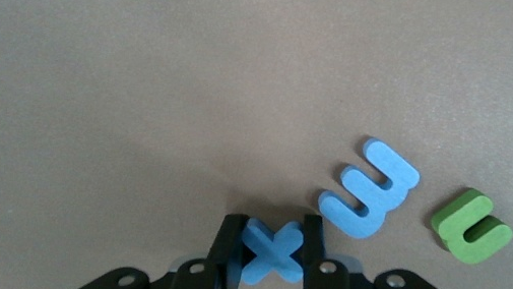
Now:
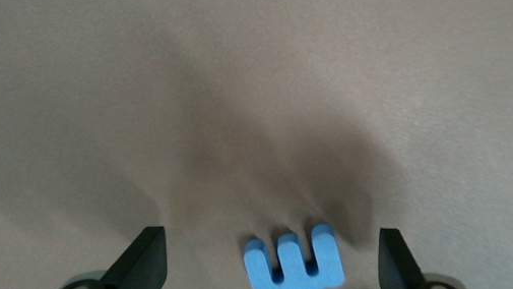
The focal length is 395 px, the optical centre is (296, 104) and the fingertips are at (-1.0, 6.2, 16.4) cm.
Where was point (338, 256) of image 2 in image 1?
[399, 156]
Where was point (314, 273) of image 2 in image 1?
[389, 185]
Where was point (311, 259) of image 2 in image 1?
[381, 176]
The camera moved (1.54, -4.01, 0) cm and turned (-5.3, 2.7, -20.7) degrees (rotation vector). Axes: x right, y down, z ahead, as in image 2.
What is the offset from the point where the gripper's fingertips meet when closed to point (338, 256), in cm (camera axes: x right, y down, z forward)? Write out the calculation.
In image 1: (399, 156)
Lens distortion: small
Without the rotation = (399, 156) rotated by (5.3, -2.7, 20.7) degrees = (361, 149)
Disparity in y = 149 - 256 = -107 px
Pixels from centre = 149 - 104 = 45 px
Depth = (focal length * move down - pixels from centre * move ahead) / disparity = (395 * (-4.01) - 45 * 0) / (-107) = (-1583.95 - 0) / (-107) = -1583.95 / (-107) = 14.8 cm
Right of the camera = (x - centre x) * depth / focal length = (338 - 296) * 14.8 / 395 = 1.6 cm
Down from the camera = (y - centre y) * depth / focal length = (256 - 104) * 14.8 / 395 = 5.7 cm
Offset = (right, down, depth) - fingertips = (1.6, 5.7, 14.8) - (-1.0, 6.2, 16.4) = (2.6, -0.5, -1.6) cm
If I closed now, would that point be between the fingertips? maybe
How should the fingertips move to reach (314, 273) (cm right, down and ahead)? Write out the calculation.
In image 1: (389, 185)
Lens distortion: small
Without the rotation = (389, 185) rotated by (5.3, -2.7, 20.7) degrees = (341, 171)
Disparity in y = 171 - 273 = -102 px
Pixels from centre = 171 - 104 = 67 px
Depth = (focal length * move down - pixels from centre * move ahead) / disparity = (395 * (-4.01) - 67 * 0) / (-102) = (-1583.95 - 0) / (-102) = -1583.95 / (-102) = 15.5 cm
Right of the camera = (x - centre x) * depth / focal length = (314 - 296) * 15.5 / 395 = 0.7 cm
Down from the camera = (y - centre y) * depth / focal length = (273 - 104) * 15.5 / 395 = 6.6 cm
Offset = (right, down, depth) - fingertips = (0.7, 6.6, 15.5) - (-1.0, 6.2, 16.4) = (1.7, 0.4, -0.9) cm
If I closed now, would that point be between the fingertips? yes
